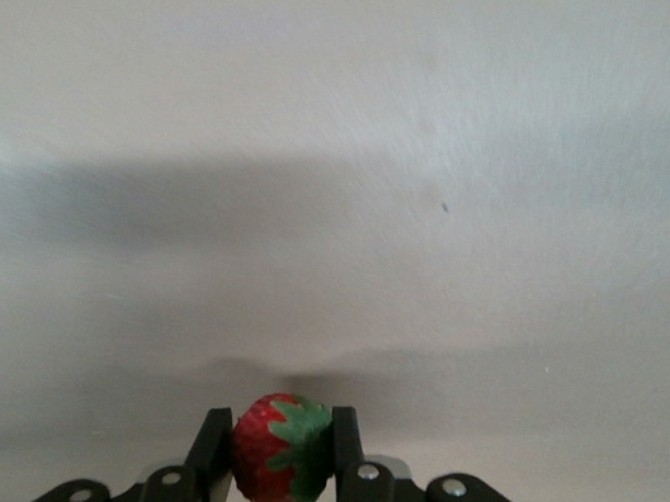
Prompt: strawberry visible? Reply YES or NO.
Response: YES

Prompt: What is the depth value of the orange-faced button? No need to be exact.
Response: I can't see the orange-faced button here.

